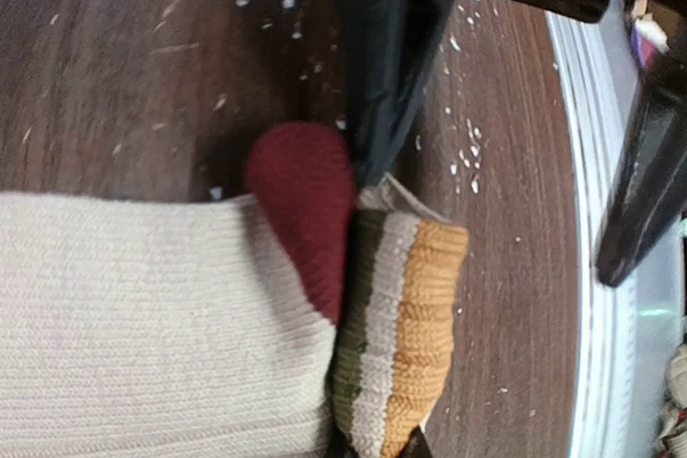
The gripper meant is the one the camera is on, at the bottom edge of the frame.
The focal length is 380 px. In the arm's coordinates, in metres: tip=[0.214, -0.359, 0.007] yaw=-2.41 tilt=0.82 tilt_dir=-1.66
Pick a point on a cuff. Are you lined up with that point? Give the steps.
Cuff: at (398, 320)
Spot straight below the gripper: (357, 429)
Error right in the picture ~ -0.010 m, ignoring height (the point only appears right of the landing spot because of the viewpoint)
Error up in the picture ~ 0.034 m
Picture right, in the arm's axes = (cos(yaw), sin(yaw)) = (cos(-2.41), sin(-2.41)) = (-0.744, -0.668)
Picture up, in the arm's axes = (-sin(yaw), cos(yaw)) = (0.668, -0.744)
Move = error right * picture right + error up * picture up = -0.010 * (-0.744, -0.668) + 0.034 * (0.668, -0.744) = (0.030, -0.019) m
New position = tip + move = (0.214, -0.359) + (0.030, -0.019) = (0.244, -0.378) m
Distance to move = sqrt(0.030**2 + (-0.019)**2) = 0.036 m
Lined up (within 0.02 m)? 0.036 >= 0.02, so no
